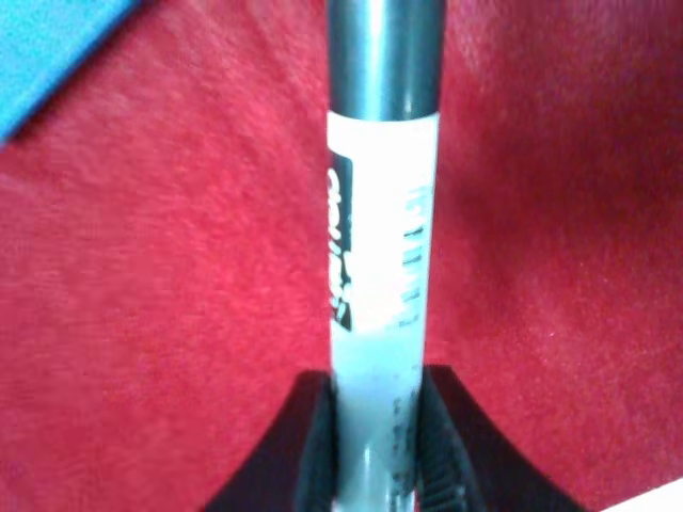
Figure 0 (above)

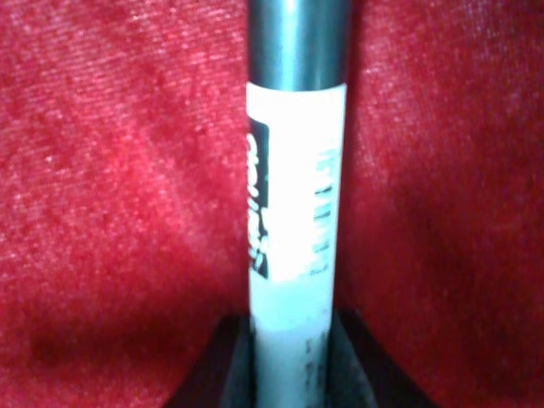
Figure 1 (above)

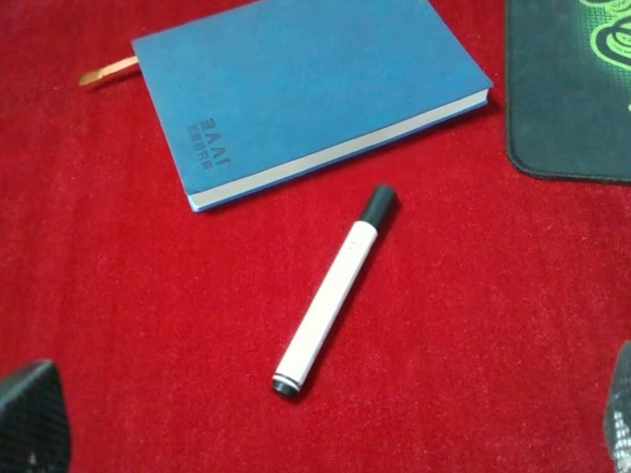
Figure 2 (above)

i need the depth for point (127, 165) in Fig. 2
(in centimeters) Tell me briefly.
46 centimeters from the camera.
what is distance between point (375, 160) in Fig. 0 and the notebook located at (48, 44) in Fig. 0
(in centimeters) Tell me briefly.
12 centimeters
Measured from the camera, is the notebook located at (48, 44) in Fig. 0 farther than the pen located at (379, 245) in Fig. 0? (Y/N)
Y
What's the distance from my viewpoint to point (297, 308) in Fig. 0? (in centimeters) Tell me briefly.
I'd estimate 20 centimeters.
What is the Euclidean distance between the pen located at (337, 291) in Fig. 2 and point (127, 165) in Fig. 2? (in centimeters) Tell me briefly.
Best guess: 18 centimeters.
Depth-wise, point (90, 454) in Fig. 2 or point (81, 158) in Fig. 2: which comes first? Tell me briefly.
Looks like point (90, 454) in Fig. 2.
